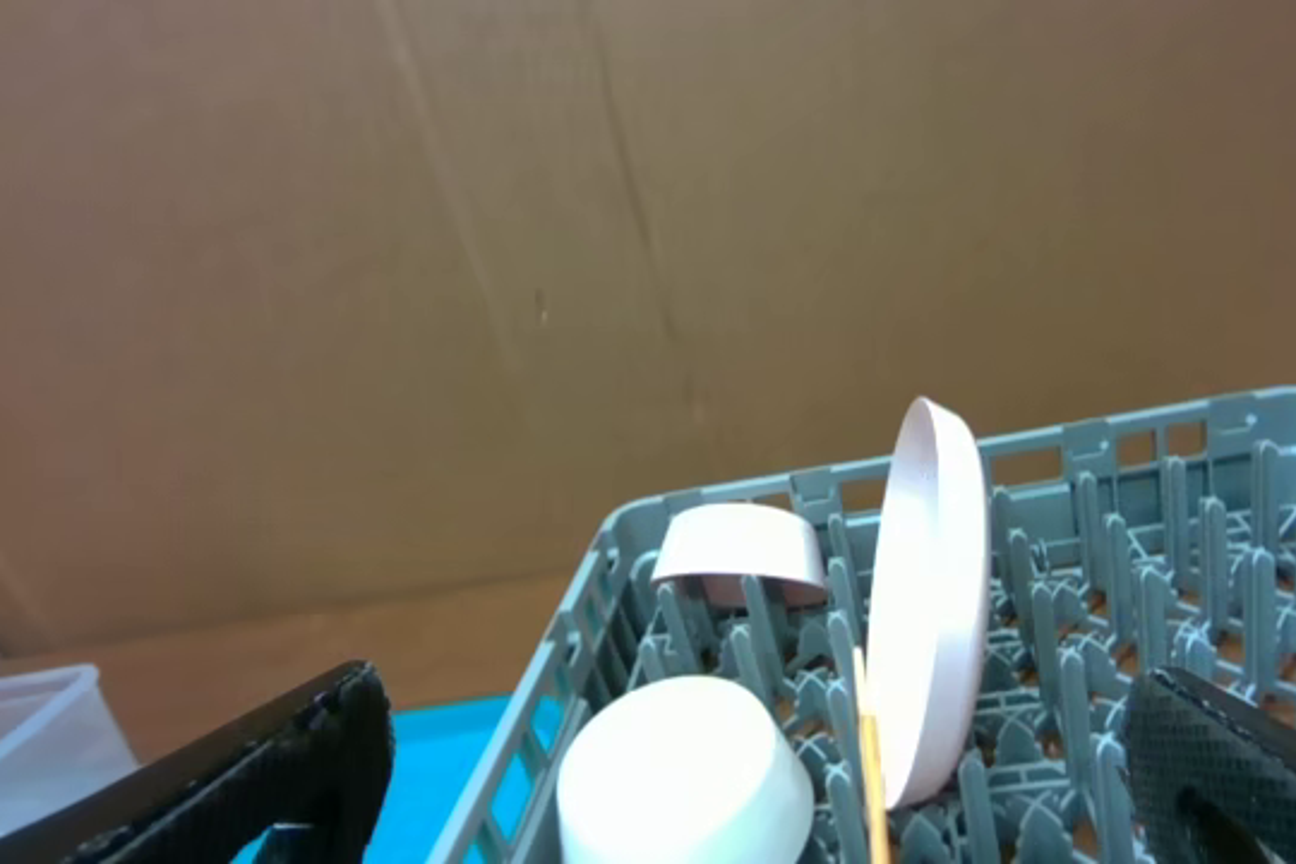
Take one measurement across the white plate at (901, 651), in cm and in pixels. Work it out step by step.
True size ≈ 15.8 cm
Edge pixels: (911, 802), (947, 410)
Apparent size = sqrt((947 - 911)^2 + (802 - 410)^2) = 394 px
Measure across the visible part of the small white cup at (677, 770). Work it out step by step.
True size ≈ 10.8 cm
Edge pixels: (560, 770), (802, 770)
Apparent size = 802 - 560 = 242 px
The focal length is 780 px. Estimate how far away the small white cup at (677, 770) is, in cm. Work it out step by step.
Distance = focal length * true size / apparent size = 780 * 10.8 / 242 = 34.8 cm
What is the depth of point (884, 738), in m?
0.368
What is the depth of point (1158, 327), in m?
0.592
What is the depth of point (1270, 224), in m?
0.557
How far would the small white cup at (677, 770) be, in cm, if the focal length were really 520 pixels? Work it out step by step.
Distance = focal length * true size / apparent size = 520 * 10.8 / 242 = 23.2 cm
